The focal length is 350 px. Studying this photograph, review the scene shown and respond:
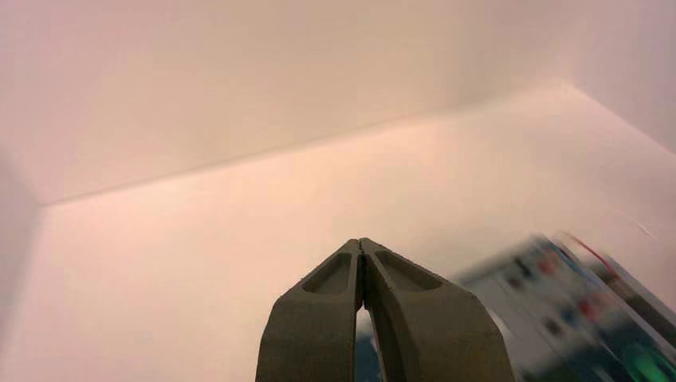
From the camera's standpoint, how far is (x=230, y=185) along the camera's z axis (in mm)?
595

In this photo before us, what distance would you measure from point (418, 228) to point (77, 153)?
543 mm

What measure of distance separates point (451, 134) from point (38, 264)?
0.72m

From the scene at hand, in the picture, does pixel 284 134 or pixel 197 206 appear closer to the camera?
pixel 197 206

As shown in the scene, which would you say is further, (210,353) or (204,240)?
(204,240)

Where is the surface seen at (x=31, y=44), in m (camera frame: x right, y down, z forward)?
(-0.378, -0.186, 0.423)

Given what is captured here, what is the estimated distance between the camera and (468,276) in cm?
39.0

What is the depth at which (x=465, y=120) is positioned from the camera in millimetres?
717

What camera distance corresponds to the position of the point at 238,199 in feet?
1.89

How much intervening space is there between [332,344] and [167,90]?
542 mm

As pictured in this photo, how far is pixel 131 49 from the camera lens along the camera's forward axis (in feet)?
1.51

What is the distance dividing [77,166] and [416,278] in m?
0.63

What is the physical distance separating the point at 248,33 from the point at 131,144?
10.20 inches

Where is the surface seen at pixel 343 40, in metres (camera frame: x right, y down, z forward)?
(0.011, -0.247, 0.555)

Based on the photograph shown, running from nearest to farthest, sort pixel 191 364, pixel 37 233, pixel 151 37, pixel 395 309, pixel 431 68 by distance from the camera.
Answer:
pixel 395 309, pixel 191 364, pixel 151 37, pixel 37 233, pixel 431 68

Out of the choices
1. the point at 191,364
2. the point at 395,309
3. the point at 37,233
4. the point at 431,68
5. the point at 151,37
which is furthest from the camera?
the point at 431,68

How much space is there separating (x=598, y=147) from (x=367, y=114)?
1.484 ft

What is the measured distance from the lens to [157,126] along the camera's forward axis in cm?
54.3

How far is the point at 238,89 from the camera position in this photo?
0.55m

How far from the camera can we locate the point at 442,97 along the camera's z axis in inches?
28.01

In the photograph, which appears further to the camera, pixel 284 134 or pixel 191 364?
pixel 284 134

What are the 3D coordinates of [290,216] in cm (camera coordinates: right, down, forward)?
(-7.4, 3.7, 55.2)

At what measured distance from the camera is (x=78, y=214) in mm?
552
